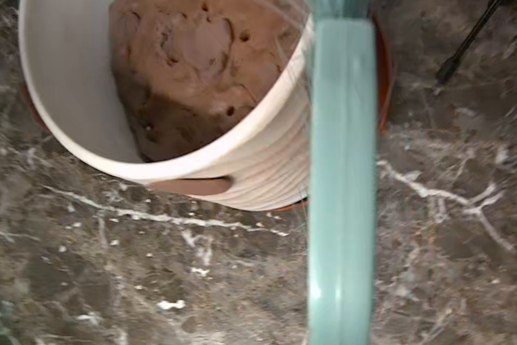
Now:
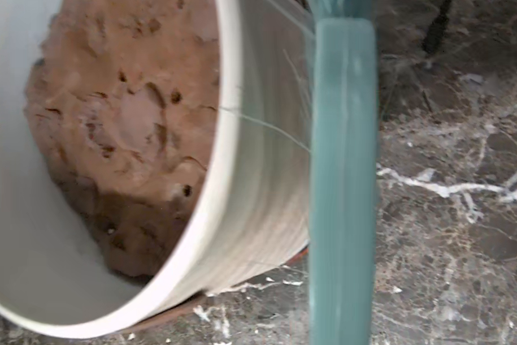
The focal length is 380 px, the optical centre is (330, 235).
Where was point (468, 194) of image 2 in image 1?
[441, 199]
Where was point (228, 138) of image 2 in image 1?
[301, 59]
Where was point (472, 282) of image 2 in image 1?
[426, 269]
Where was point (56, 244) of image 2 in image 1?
[104, 119]
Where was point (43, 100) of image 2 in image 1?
[130, 3]
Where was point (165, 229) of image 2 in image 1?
[202, 134]
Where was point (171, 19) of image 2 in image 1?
out of view
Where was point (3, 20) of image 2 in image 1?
out of view
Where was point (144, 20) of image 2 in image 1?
out of view
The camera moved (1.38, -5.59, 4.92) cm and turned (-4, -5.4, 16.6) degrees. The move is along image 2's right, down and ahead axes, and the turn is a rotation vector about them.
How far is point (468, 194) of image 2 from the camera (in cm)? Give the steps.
Match in image 1: (441, 199)
Lens distortion: small
With the camera's turn undone = (441, 199) rotated by (4, 5.4, -16.6) degrees = (463, 134)
Shift in y = 134 - 194 = -60 px
Pixels from centre = 134 - 235 = -101 px
Depth = (focal length × move down - pixels from centre × move ahead) / shift = (380 × (-5.59) - (-101) × 4.92) / (-60) = (-2124.2 - (-496.92)) / (-60) = -1627.28 / (-60) = 27.1 cm
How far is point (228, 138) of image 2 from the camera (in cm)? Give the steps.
Match in image 1: (301, 59)
Lens distortion: small, but non-square pixels can throw off triangulation
Depth by eye ≈ 13.0 cm
